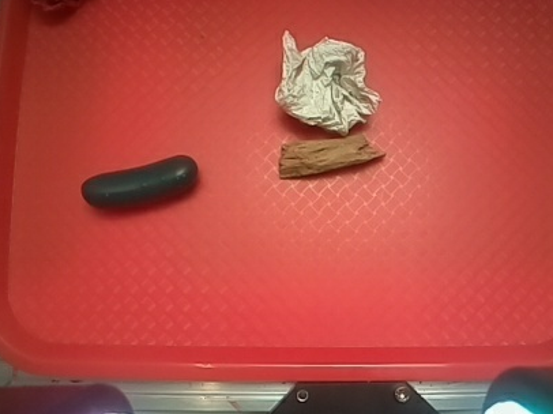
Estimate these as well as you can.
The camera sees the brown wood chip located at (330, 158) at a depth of 28.2 cm.
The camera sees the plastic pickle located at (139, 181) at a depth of 28.3 cm.
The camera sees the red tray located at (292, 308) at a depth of 28.0 cm.
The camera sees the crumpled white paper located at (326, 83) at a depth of 27.9 cm.
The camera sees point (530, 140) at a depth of 28.9 cm.
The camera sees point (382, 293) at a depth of 27.8 cm.
